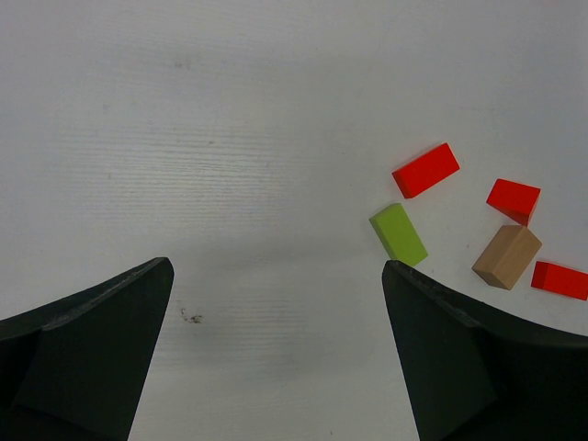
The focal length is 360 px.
- Fingertips to the plain tan wooden block at <509, 253>, what's the distance? Measure in inches.
- 9.2 inches
- Fingertips to the bright red wooden block at <552, 277>, what's the distance? Measure in inches.
- 11.4 inches
- Fingertips to the lime green block at <392, 225>, what's the distance? Measure in inches.
- 6.2 inches
